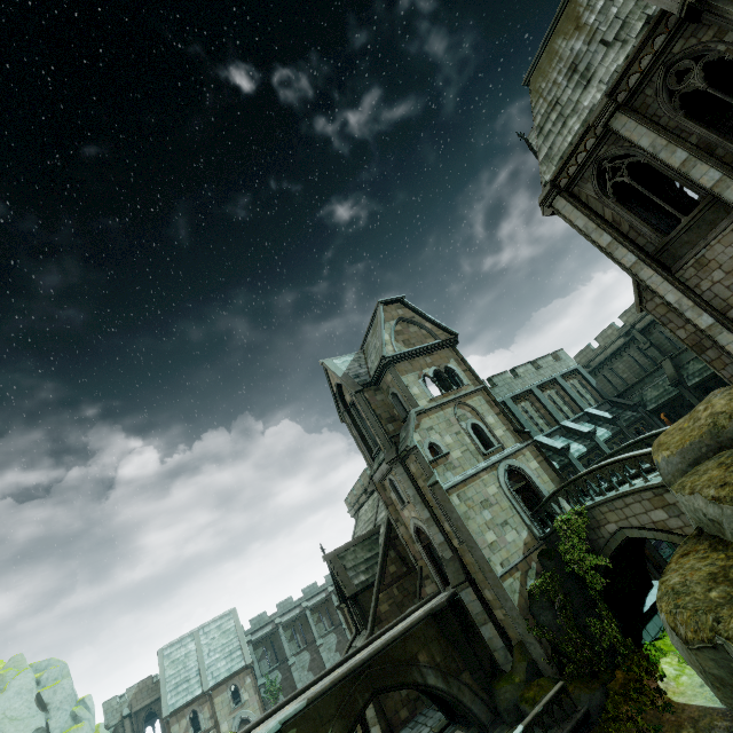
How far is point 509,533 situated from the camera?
18.9 metres

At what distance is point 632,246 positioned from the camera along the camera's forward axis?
1455 cm

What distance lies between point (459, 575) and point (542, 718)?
5.97m

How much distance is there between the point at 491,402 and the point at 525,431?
8.76 feet

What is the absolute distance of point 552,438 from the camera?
27.0 meters

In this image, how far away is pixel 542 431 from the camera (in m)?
27.3

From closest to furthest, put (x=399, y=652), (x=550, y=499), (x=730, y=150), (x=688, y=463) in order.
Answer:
1. (x=688, y=463)
2. (x=730, y=150)
3. (x=399, y=652)
4. (x=550, y=499)

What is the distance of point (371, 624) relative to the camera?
23.6 meters

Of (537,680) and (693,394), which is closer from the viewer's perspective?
(537,680)

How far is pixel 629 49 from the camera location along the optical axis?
1341 cm

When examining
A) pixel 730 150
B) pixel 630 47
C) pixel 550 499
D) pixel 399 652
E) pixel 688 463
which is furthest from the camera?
pixel 550 499

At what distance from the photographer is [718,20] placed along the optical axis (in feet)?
37.4

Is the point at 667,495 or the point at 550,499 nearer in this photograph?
the point at 667,495

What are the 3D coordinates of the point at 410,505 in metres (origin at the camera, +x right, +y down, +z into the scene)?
(2.70, 8.53, 22.47)

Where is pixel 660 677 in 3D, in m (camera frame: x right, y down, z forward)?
(11.22, 11.87, 13.99)

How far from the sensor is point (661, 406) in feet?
92.0

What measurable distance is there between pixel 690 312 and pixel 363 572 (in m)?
24.3

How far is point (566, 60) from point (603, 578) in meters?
23.0

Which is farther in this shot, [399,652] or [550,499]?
[550,499]

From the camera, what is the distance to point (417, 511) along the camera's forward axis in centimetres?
2116

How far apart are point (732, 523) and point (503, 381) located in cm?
2446

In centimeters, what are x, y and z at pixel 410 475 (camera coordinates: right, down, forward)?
(262, 651, 2181)

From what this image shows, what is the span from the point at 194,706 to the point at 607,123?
55626 mm
